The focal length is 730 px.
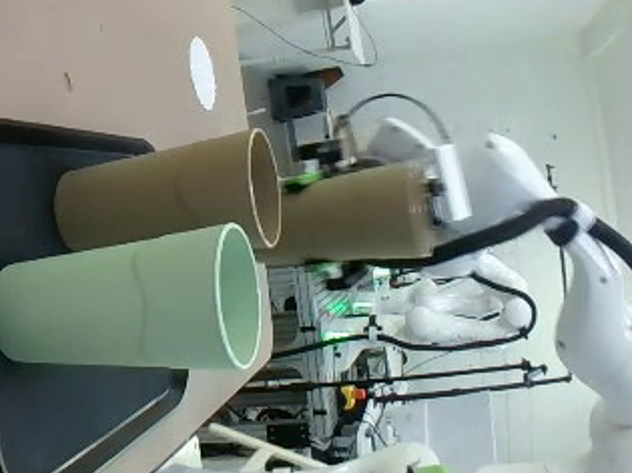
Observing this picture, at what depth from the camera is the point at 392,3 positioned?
4461mm

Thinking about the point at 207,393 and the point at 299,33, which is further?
the point at 299,33

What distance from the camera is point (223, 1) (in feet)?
3.726

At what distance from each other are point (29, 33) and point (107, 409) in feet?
1.045

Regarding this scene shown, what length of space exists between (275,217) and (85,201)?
0.463 ft

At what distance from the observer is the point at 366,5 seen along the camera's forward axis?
4496mm

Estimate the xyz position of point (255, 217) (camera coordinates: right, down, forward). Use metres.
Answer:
(-0.040, -0.013, 0.488)

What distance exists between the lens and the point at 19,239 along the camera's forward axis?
46.6 centimetres

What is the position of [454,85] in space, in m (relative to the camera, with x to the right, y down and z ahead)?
(0.986, -1.053, 4.990)

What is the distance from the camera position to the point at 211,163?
48.0 centimetres

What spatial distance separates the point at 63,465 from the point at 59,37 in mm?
348

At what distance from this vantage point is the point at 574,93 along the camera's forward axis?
484.2cm

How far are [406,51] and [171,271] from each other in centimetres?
481.2

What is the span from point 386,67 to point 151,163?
15.572ft

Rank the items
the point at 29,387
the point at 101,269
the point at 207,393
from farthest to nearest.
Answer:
the point at 207,393 > the point at 29,387 > the point at 101,269

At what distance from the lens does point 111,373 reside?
0.602 m

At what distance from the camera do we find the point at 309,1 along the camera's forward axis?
175.33 inches

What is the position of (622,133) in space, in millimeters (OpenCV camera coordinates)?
(2043, -667, 4513)

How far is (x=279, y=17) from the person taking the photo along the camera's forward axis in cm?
446.3

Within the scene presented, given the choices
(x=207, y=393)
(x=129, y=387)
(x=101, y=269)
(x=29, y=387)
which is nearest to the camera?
(x=101, y=269)

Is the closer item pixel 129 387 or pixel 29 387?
pixel 29 387

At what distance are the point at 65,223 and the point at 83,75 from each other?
0.169 metres

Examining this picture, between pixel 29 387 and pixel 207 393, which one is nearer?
pixel 29 387
